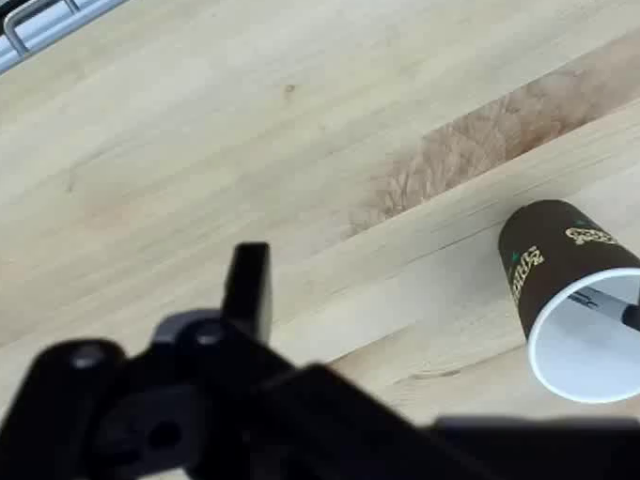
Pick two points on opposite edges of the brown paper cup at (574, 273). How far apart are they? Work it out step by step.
Actual size: about 12.7 cm
Opposite edges: (556, 200), (608, 402)
Apparent size = sqrt((608 - 556)^2 + (402 - 200)^2) = 209 px
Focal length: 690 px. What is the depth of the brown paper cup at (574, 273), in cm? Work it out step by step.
Depth = focal length * actual size / apparent size = 690 * 12.7 / 209 = 41.9 cm
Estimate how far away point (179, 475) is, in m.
0.544
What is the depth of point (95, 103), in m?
0.403
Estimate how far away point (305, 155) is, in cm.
42.6
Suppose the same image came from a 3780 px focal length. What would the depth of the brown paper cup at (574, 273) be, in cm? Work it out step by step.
Depth = focal length * actual size / apparent size = 3780 * 12.7 / 209 = 229.7 cm
